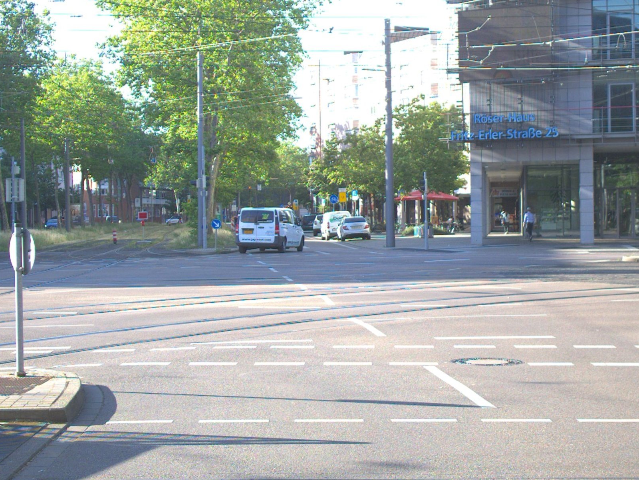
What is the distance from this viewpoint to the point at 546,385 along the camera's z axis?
1260 cm

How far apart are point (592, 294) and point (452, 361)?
1189cm

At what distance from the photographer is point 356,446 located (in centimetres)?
923

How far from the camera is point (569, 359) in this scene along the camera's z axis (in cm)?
1484

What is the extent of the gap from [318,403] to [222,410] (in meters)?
0.85

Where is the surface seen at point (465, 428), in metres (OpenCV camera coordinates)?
(1.07, 1.37, 10.04)

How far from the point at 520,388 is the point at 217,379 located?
288 centimetres

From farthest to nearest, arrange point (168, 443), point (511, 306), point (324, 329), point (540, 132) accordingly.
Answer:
point (540, 132) → point (511, 306) → point (324, 329) → point (168, 443)

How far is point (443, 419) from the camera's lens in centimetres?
1041

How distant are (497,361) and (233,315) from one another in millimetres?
7612

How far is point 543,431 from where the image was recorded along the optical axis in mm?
9804

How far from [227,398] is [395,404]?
4.74ft

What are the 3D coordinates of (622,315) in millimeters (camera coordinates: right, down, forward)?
(4521, 1107, 20401)

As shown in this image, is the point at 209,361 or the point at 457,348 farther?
the point at 457,348

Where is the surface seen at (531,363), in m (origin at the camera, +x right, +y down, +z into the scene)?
(2.27, 1.30, 14.59)

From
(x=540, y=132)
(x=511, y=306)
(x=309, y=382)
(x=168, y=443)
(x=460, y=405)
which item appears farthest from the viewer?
(x=540, y=132)

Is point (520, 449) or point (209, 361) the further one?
point (209, 361)

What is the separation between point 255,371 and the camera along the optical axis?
13.7 meters

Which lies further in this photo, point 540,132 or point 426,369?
point 540,132

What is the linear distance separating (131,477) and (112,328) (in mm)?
11211

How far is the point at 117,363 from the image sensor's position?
14660 millimetres

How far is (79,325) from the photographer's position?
1995cm

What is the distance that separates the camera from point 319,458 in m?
8.76
